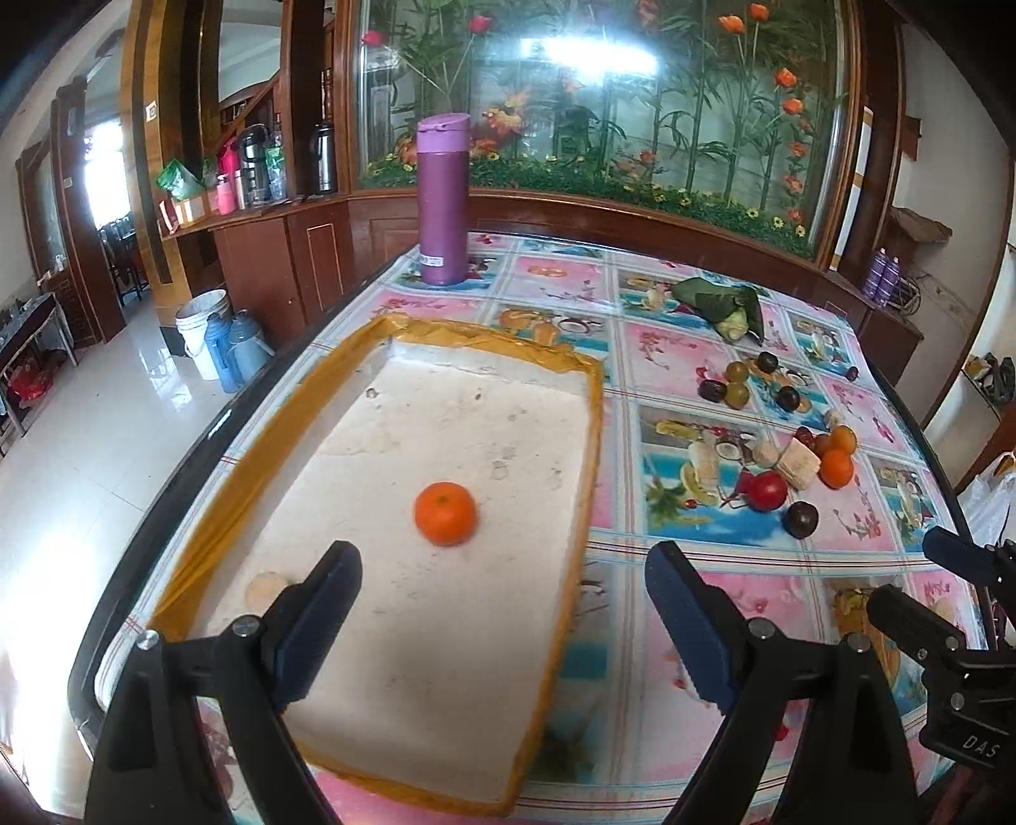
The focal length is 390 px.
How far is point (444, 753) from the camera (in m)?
0.131
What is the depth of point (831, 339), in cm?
44.6
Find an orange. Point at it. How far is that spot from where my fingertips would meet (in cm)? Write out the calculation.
Where the fingertips would meet: at (501, 539), depth ≈ 13.1 cm
Orange: at (446, 516), depth ≈ 19.8 cm
Ahead = object depth - fingertip depth = 19.8 - 13.1 = 6.7 cm
Right of the fingertips ≈ -2.9 cm
Down from the fingertips ≈ 0.6 cm
Straight-line distance = √(ahead² + right² + down²) = √(6.7² + (-2.9)² + 0.6²) = 7.3 cm
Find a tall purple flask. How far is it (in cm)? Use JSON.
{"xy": [442, 136], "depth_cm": 33.0}
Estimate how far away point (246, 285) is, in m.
1.269
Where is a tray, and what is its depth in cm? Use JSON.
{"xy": [428, 700], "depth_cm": 15.0}
